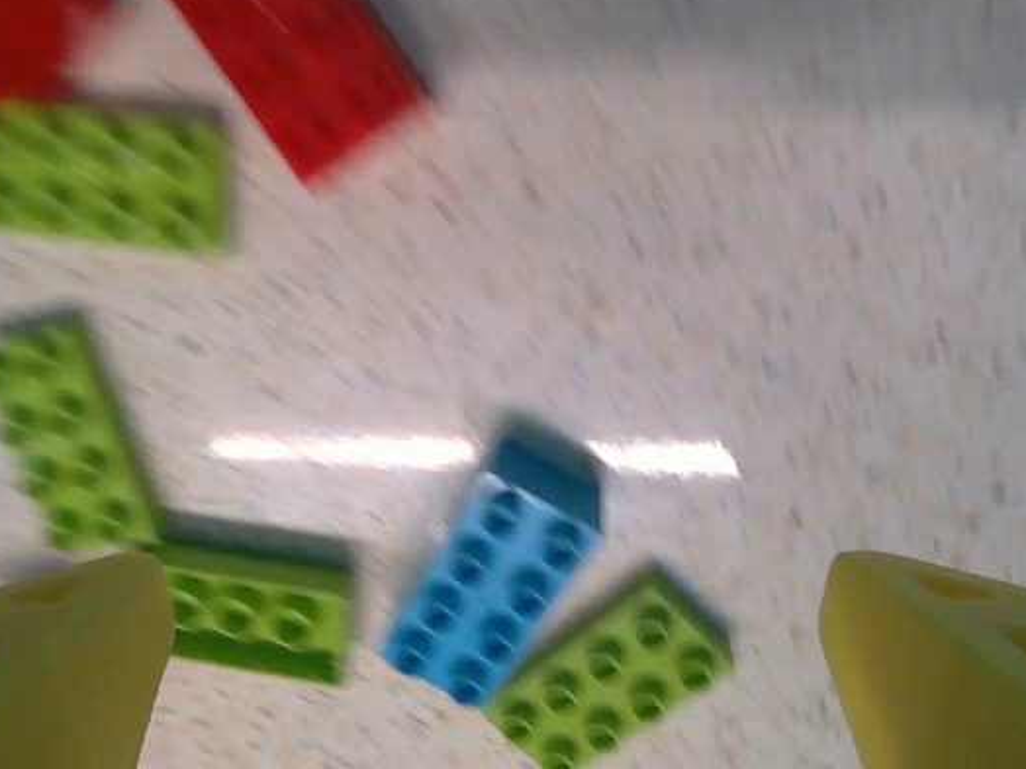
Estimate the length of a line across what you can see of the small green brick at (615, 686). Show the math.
Physical size ≈ 3.2 cm
Opposite edges: (566, 625), (645, 722)
Apparent size = √((645 - 566)² + (722 - 625)²) = 125 px
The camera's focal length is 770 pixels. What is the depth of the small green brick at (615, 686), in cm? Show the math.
Distance from the camera = focal length · physical size / apparent size = 770 · 3.2 / 125 = 19.7 cm
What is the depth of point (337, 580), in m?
0.209
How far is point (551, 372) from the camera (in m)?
0.189
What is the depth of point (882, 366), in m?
0.177
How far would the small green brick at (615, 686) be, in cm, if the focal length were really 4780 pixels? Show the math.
Distance from the camera = focal length · physical size / apparent size = 4780 · 3.2 / 125 = 122.4 cm
